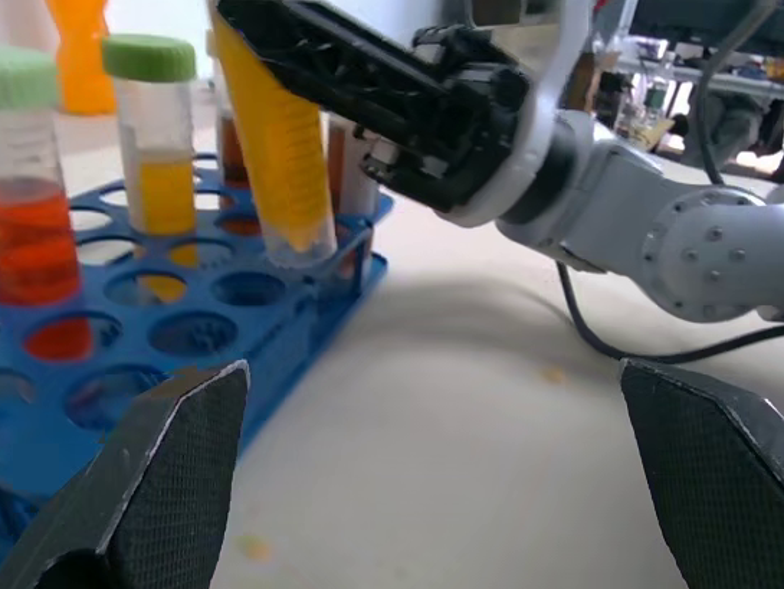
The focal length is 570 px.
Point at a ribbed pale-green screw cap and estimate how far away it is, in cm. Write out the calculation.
Location: (137, 58)
Endpoints: (102, 59), (194, 59)
Apparent size = 194 - 102 = 92 px
Physical size: about 3.3 cm
Distance from the camera = focal length * physical size / apparent size = 570 * 3.3 / 92 = 20.4 cm
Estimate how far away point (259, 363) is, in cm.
19.5
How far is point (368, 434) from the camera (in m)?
0.21
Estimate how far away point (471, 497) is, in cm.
19.2
